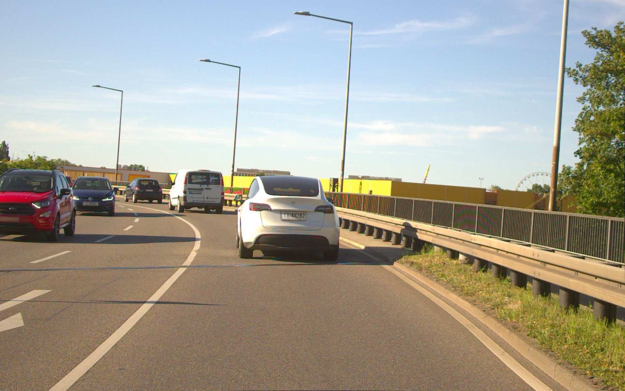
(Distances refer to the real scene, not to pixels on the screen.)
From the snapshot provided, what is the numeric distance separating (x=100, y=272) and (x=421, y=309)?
20.2 ft

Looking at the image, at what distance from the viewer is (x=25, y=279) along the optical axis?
1642cm

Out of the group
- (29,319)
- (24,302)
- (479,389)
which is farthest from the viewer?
(24,302)

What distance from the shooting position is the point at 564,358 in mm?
8972

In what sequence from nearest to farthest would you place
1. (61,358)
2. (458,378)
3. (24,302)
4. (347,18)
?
(458,378) → (61,358) → (24,302) → (347,18)

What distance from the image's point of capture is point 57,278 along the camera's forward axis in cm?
1656

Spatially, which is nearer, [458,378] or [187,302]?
[458,378]

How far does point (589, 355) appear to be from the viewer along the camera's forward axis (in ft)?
29.3

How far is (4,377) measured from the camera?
28.0ft

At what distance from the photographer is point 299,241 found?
20.3 metres

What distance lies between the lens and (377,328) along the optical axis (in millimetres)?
11757

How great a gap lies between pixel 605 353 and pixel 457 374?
1179 mm

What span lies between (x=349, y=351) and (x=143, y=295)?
509 cm

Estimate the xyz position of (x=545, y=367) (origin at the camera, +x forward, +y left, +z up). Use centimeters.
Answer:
(921, -194, -144)

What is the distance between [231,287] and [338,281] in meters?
2.03

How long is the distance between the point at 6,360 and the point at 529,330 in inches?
190

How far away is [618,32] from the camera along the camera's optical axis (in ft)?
82.4

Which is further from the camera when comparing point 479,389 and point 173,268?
point 173,268

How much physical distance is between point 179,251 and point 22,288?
7.71 m

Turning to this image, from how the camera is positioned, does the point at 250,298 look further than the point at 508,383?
Yes

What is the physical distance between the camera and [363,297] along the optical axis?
49.2ft

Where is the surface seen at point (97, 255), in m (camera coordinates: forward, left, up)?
(21.03, 4.02, -1.20)

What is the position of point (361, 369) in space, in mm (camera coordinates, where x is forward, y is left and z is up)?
(9120, -414, -1442)
